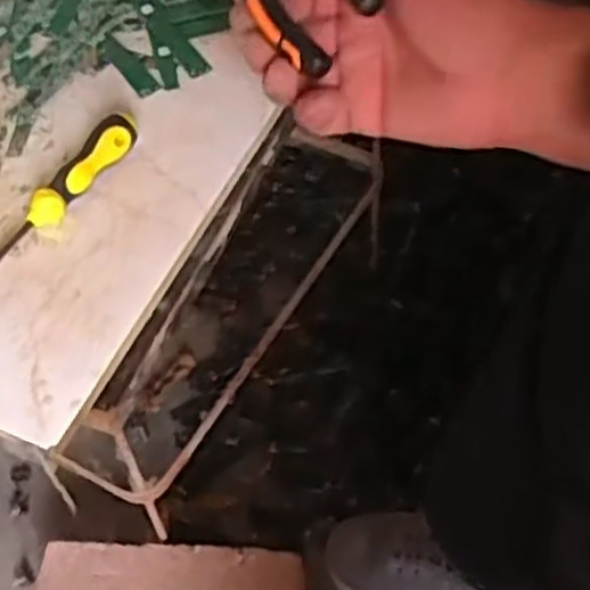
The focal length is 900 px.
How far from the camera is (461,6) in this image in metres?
0.372

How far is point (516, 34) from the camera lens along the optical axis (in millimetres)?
373

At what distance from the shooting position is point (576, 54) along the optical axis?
0.371 meters

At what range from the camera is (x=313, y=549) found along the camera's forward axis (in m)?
0.811

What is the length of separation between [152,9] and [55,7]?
6.8cm

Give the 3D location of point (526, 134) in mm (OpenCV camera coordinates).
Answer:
(96, -66, 392)

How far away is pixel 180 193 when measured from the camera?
49.7cm

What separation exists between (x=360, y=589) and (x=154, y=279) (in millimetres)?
412

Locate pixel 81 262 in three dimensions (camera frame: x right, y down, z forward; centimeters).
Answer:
(-11.2, -1.6, 46.4)

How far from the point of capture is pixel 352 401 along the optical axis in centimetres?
86.6

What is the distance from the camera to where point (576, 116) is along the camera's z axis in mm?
377

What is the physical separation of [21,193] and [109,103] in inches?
3.20

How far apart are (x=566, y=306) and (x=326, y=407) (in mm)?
447

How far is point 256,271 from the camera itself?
3.313ft

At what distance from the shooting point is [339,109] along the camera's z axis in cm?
42.2

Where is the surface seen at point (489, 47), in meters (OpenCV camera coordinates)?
(0.077, -0.098, 0.375)

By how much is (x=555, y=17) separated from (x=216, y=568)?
0.505 m
